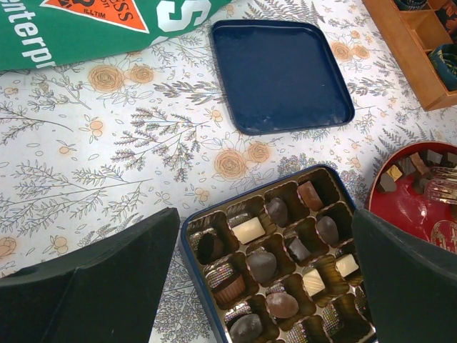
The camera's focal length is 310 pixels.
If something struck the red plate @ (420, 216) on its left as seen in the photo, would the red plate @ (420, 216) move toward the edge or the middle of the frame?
The edge.

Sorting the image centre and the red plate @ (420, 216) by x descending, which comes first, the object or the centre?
The object.

